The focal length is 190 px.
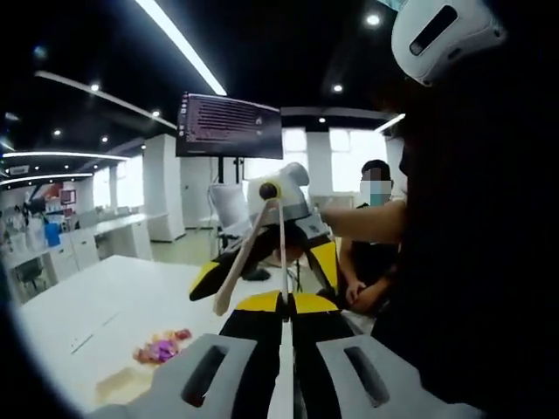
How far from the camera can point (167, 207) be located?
3429 mm

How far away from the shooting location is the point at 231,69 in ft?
7.051

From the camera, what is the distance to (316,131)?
4.207 m

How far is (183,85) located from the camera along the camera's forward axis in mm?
2224

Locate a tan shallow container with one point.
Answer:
[122,384]

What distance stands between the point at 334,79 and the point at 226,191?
2.951 m

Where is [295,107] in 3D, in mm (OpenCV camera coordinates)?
(208, -2170, 3411)

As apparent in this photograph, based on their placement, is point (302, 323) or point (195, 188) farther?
point (195, 188)

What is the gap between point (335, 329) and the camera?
0.068 metres

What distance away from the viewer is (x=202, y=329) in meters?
0.381

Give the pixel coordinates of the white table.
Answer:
[105, 298]

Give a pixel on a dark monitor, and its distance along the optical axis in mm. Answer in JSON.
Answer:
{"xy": [228, 125], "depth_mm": 807}

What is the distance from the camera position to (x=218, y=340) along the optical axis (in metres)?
0.056

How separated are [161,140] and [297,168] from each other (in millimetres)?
4411

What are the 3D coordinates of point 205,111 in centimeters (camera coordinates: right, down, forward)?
(-37.8, -47.8, 72.2)

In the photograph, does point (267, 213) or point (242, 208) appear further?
point (242, 208)

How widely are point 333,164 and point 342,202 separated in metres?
0.941

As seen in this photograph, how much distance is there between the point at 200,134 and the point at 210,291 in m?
0.783

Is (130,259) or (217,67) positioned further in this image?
(217,67)

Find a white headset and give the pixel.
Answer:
(438, 35)

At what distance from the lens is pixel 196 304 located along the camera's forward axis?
19.40 inches
